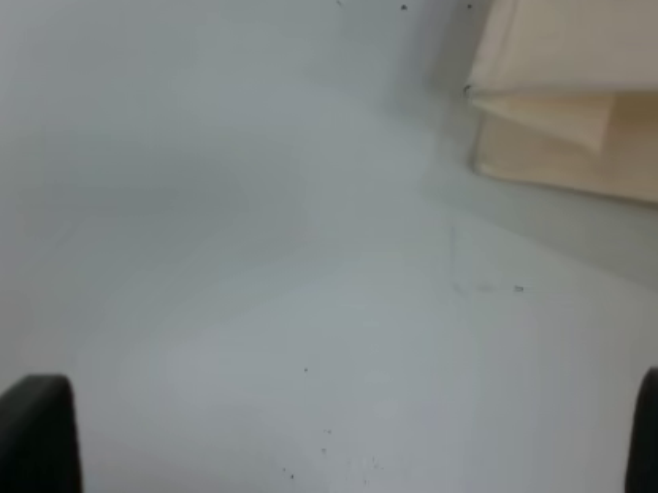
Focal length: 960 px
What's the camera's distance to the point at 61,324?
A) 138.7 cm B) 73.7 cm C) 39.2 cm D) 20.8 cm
C
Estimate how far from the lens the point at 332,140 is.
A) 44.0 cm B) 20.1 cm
A
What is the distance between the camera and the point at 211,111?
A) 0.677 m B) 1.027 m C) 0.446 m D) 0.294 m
C
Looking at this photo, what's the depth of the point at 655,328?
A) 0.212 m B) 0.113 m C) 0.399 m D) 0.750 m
C
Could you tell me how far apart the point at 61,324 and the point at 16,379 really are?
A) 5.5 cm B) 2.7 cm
B
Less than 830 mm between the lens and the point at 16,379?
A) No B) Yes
B
